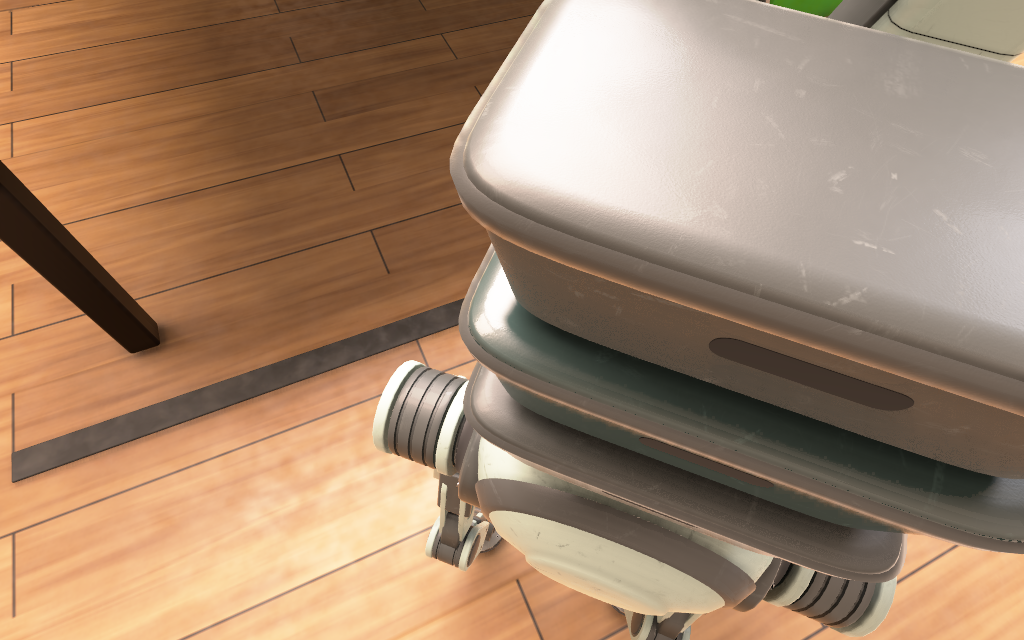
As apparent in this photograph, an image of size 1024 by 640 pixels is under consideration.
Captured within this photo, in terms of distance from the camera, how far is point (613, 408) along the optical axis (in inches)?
8.68

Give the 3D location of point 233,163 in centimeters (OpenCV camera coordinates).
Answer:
(-71.6, -40.3, 142.0)

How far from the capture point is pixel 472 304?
0.240 m

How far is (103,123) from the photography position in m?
1.470

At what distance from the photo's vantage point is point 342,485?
1.014 m

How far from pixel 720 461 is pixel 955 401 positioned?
0.087 metres

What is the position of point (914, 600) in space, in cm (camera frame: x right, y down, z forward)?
(70.3, 49.0, 96.4)

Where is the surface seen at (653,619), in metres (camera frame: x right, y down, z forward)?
(0.186, 0.394, 0.727)

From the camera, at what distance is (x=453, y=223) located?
4.446ft

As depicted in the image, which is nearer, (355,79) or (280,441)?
(280,441)

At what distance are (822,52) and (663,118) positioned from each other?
72 mm

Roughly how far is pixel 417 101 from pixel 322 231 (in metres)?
0.526

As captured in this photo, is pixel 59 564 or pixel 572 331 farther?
pixel 59 564

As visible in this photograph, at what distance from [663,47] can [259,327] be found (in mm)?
1157

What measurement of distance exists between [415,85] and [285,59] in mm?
406

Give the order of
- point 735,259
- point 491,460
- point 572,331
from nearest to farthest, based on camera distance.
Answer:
point 735,259 < point 572,331 < point 491,460

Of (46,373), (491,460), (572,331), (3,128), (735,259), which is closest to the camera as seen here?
(735,259)

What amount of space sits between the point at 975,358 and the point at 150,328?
4.226ft

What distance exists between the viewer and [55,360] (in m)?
1.112

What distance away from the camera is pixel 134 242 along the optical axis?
1.274 meters

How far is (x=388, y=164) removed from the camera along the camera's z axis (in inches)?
57.02

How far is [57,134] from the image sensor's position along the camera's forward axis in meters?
1.440

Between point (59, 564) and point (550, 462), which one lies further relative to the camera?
point (59, 564)
